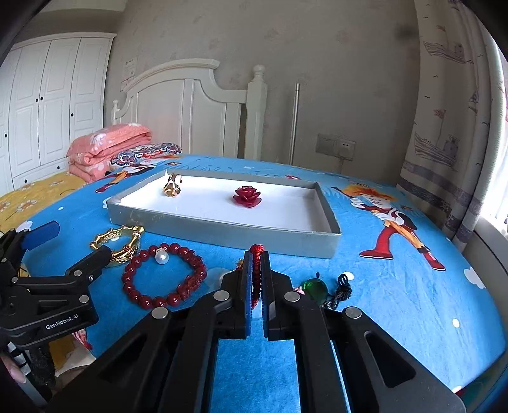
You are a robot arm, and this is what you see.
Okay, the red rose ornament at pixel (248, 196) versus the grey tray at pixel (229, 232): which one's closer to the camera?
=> grey tray
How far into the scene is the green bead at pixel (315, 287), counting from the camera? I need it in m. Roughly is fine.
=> 0.15
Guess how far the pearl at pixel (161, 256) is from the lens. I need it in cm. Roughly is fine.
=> 17
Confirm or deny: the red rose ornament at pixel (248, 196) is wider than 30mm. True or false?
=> True
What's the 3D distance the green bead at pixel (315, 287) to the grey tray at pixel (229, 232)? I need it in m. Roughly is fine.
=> 0.10
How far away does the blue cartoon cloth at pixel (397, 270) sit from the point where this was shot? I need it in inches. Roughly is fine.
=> 7
